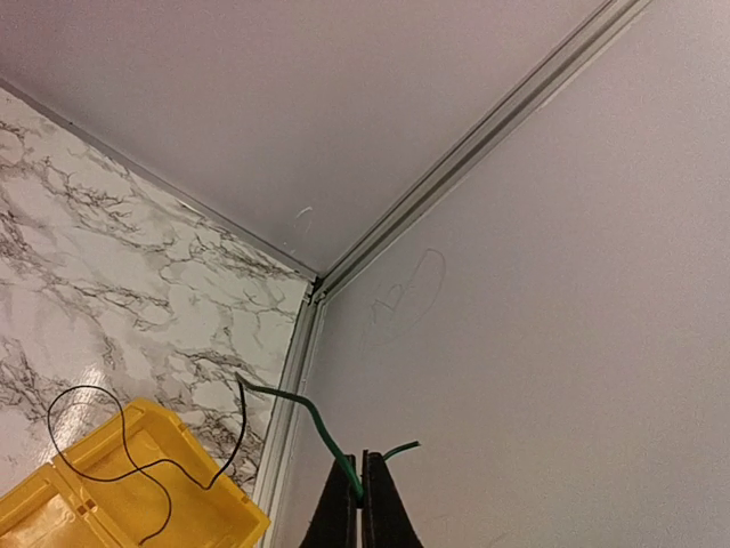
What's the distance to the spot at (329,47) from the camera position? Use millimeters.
Approximately 430 mm.
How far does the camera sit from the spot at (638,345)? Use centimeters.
The depth is 19.2 cm.
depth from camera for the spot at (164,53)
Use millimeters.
Approximately 440 mm.
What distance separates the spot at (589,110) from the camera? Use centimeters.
Close to 33.3 cm.
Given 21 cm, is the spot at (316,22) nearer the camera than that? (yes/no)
No.
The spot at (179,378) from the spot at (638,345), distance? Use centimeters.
Estimated: 44.5 cm.
